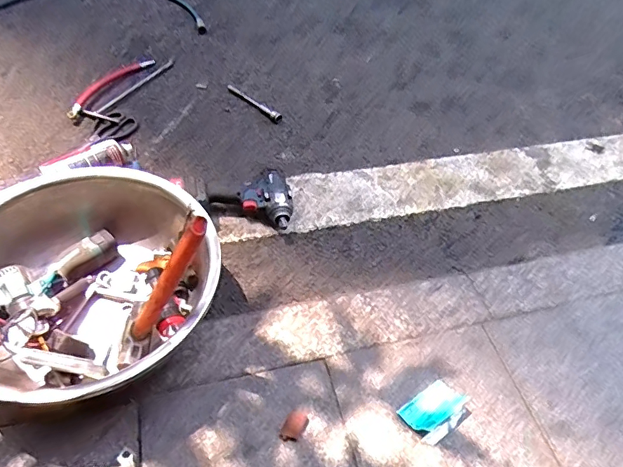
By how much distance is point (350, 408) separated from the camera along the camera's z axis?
0.75 metres

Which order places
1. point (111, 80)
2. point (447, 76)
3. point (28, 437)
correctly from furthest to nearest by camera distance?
point (447, 76)
point (111, 80)
point (28, 437)

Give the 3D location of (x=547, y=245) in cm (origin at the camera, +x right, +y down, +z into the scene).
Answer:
(48.9, 2.5, 98.5)

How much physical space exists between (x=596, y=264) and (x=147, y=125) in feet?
3.40

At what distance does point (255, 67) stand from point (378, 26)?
1.464 feet

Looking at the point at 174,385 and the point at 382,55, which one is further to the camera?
the point at 382,55

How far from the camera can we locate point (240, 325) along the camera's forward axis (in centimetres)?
83.1

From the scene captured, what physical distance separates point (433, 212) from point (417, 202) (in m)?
0.04

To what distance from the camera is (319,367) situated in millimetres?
791

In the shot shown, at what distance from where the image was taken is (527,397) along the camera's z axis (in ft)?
2.55

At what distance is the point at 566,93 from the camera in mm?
1318

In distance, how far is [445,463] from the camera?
27.80 inches

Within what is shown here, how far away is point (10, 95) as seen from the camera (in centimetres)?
119.3

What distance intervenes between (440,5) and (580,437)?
56.58 inches

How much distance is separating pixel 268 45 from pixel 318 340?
0.95 m

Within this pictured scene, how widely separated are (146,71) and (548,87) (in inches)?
43.51

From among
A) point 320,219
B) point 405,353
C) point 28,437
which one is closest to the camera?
point 28,437

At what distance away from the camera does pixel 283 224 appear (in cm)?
94.1

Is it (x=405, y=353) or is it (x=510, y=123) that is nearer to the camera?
(x=405, y=353)

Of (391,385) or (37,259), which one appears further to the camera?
(37,259)

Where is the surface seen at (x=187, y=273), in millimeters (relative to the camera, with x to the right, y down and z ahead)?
(-215, 70, 827)

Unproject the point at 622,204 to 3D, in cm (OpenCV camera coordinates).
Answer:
(70.1, -6.6, 107.1)

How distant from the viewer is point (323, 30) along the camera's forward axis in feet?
4.79
